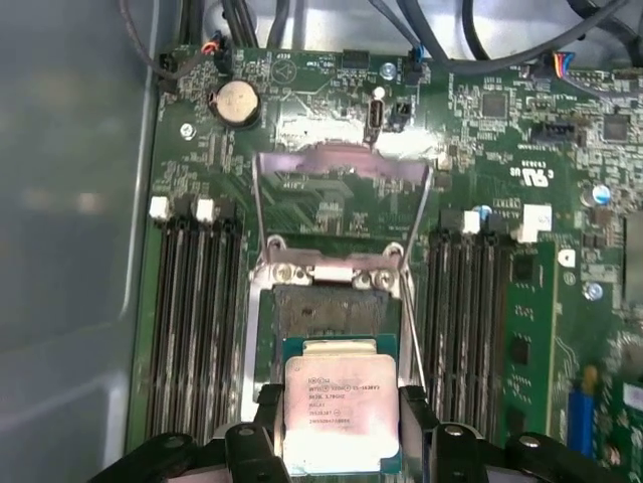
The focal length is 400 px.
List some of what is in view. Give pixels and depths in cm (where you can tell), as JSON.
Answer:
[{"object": "wire levers", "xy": [259, 207]}, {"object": "green board", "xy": [301, 102], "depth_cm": 19.2}, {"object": "cover", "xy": [343, 164]}, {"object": "cpu", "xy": [339, 399], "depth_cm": 15.2}]

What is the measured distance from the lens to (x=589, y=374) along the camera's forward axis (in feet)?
0.57

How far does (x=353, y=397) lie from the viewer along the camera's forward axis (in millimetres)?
151

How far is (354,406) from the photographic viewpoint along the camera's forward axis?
0.15 metres

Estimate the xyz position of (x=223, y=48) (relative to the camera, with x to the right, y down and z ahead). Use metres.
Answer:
(-0.043, -0.089, 0.179)

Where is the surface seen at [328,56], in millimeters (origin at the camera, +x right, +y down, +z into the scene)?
(4, -92, 193)

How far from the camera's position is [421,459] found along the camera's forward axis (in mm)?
116

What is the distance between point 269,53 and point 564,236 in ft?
0.54

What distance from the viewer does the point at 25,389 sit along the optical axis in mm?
122

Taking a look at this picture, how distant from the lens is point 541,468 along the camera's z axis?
97 millimetres

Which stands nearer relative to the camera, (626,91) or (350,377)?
(350,377)

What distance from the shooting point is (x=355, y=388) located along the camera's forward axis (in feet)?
0.50

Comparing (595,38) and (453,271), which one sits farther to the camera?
(595,38)

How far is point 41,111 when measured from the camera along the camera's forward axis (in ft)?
0.40

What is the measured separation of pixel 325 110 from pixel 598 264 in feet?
0.48

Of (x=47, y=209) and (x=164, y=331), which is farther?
(x=164, y=331)

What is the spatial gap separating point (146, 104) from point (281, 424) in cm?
15.3

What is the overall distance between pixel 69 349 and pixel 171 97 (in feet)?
0.40
